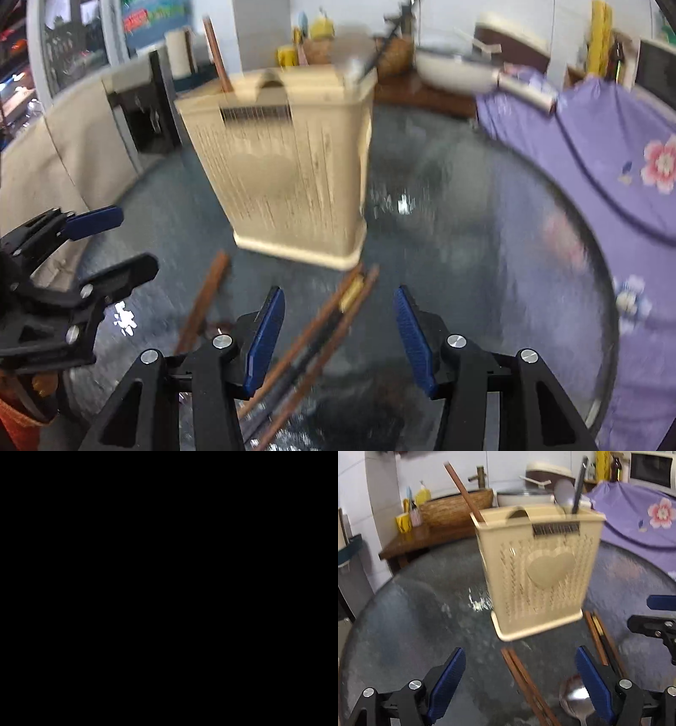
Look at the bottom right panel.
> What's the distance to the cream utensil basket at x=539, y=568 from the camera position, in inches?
Approximately 7.2 in.
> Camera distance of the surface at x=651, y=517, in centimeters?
Approximately 58.8 cm.
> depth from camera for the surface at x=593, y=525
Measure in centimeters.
Approximately 16.8 cm.
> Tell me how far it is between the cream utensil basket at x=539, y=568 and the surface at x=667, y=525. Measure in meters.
Approximately 0.775 m.
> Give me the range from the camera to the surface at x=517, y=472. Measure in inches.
Approximately 40.0 in.
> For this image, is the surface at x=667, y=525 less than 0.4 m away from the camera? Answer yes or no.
No.
